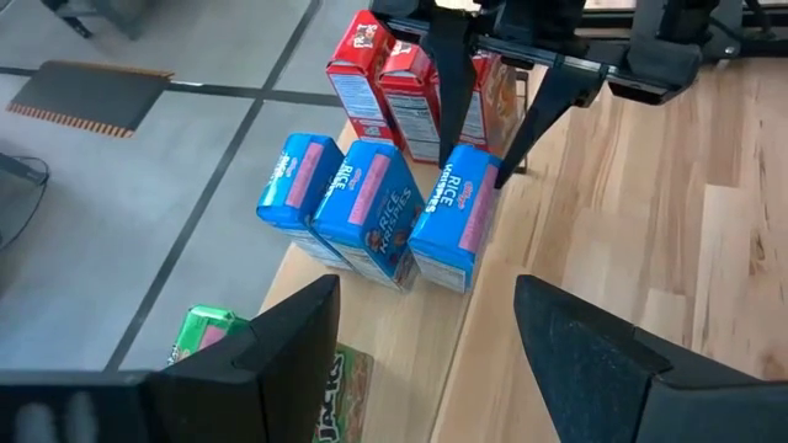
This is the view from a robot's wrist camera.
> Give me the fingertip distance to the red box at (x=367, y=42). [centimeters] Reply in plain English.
28.7 centimeters, roughly.
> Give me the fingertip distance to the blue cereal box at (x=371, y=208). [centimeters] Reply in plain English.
16.6 centimeters, roughly.
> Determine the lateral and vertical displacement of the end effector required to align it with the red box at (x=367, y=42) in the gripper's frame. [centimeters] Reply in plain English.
The gripper should go 3.6 centimeters left and 8.6 centimeters up.
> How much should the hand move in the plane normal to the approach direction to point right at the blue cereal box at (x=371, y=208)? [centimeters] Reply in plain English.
You'd move 2.8 centimeters left and 2.7 centimeters down.
